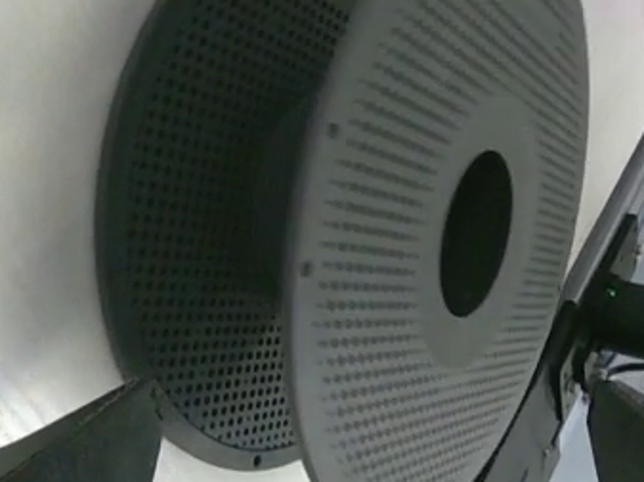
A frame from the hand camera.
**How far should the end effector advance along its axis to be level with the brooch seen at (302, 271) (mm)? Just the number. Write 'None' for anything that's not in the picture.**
None

**Does the photo show a spool? Answer yes or no.**
yes

